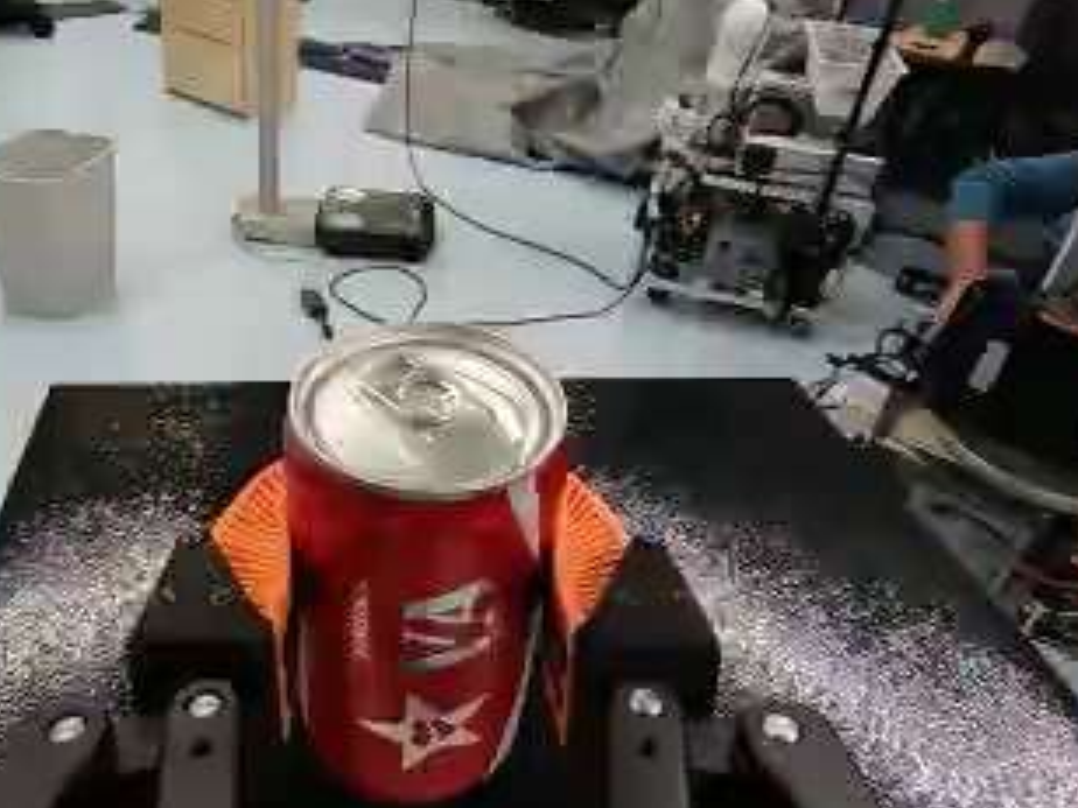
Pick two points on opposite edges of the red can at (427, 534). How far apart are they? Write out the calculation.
Physical span: about 12.2 cm
Opposite edges: (427, 327), (427, 799)
Span in pixels = 799 - 327 = 472 px
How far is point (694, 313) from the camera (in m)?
2.416
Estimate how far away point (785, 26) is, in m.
2.424
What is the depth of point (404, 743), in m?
0.206
